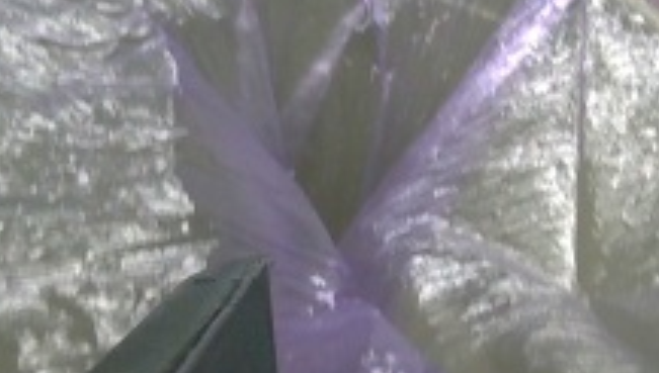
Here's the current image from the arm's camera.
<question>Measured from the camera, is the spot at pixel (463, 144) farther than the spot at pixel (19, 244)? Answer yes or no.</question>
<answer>Yes.</answer>
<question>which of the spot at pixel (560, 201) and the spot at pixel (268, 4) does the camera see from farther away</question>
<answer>The spot at pixel (268, 4).</answer>
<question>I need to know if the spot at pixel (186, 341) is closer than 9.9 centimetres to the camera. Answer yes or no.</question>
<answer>Yes.</answer>
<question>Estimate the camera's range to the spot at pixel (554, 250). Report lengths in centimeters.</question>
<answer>17 centimetres.</answer>
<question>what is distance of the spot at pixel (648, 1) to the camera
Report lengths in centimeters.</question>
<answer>19 centimetres.</answer>
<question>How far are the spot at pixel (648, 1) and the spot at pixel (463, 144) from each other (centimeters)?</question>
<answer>7 centimetres.</answer>
